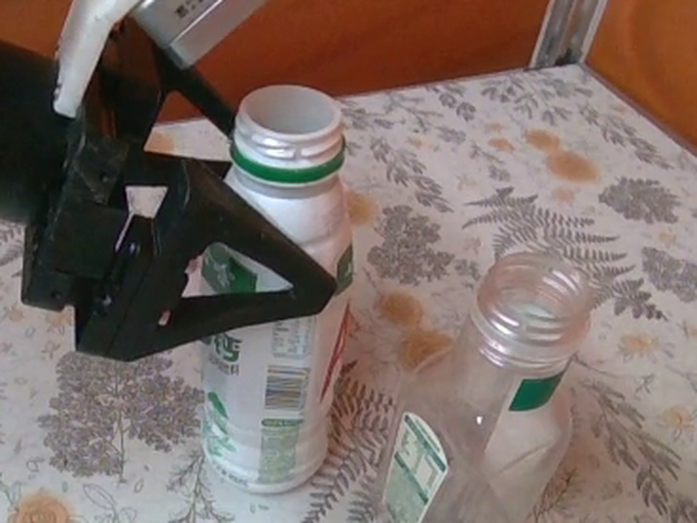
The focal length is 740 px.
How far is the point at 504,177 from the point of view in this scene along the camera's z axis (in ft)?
1.986

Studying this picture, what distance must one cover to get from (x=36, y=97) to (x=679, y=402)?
0.388 m

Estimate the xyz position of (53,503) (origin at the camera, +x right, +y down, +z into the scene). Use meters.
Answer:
(-0.146, 0.119, 0.343)

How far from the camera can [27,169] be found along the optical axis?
22.1 centimetres

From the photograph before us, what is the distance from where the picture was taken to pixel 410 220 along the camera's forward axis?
54.9 centimetres

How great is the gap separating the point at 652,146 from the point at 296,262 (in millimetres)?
504

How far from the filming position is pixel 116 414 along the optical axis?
0.388m

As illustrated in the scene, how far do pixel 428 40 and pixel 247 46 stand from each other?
194mm

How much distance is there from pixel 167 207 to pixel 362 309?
0.273 metres

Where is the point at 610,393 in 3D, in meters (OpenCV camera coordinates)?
(0.152, 0.078, 0.447)

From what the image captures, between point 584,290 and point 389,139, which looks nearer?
point 584,290

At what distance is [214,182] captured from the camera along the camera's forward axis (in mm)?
221

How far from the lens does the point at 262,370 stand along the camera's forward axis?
11.78 inches

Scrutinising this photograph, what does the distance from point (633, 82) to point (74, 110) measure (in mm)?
666

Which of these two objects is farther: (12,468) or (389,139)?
(389,139)

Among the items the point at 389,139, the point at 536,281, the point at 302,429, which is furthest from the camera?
the point at 389,139

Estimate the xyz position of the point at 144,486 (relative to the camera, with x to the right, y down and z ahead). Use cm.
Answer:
(-10.3, 11.4, 35.7)

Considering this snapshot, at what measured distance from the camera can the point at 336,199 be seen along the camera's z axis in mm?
267

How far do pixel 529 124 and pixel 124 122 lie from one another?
485 mm

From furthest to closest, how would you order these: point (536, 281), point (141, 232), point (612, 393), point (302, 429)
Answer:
point (612, 393) > point (302, 429) > point (536, 281) > point (141, 232)

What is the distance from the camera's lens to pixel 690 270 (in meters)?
0.543

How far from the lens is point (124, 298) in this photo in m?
0.218

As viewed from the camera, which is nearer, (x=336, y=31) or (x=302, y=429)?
(x=302, y=429)
